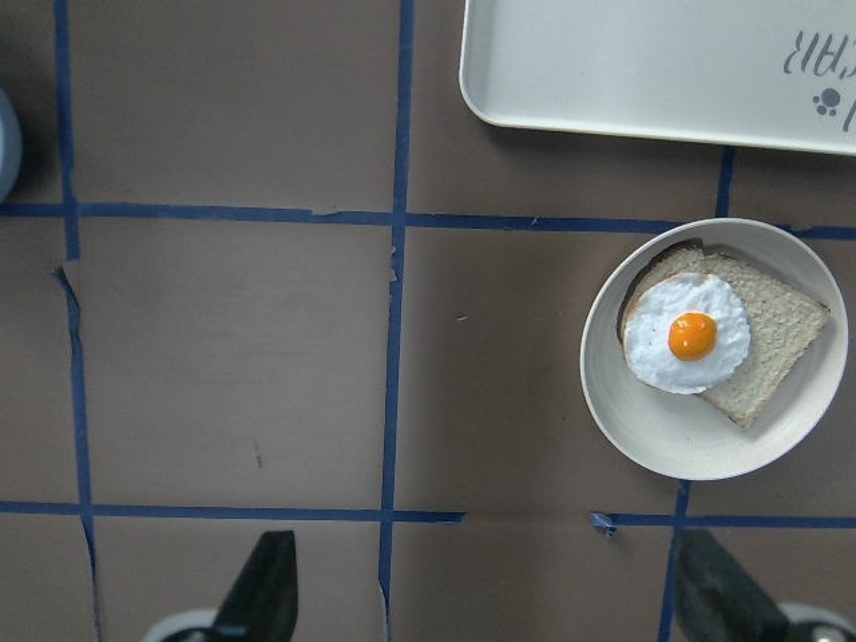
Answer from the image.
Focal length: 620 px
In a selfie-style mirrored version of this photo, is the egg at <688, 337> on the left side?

yes

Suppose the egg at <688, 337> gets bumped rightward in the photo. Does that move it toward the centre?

no

